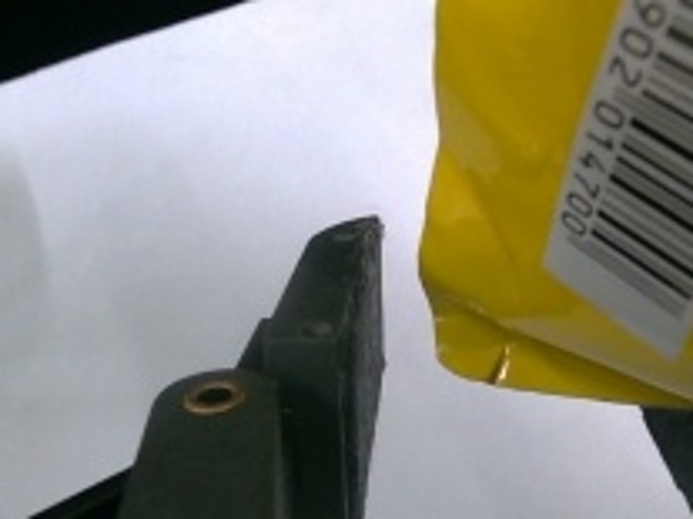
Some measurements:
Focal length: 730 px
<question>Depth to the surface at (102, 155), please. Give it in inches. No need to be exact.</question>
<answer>13in.</answer>
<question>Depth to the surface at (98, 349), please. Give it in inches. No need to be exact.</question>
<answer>10in.</answer>
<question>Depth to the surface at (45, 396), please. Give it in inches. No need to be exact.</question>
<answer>10in.</answer>
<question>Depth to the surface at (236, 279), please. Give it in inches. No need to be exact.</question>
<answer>11in.</answer>
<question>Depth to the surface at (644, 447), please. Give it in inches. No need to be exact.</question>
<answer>8in.</answer>
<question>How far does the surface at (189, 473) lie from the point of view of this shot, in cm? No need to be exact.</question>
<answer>Approximately 6cm.</answer>
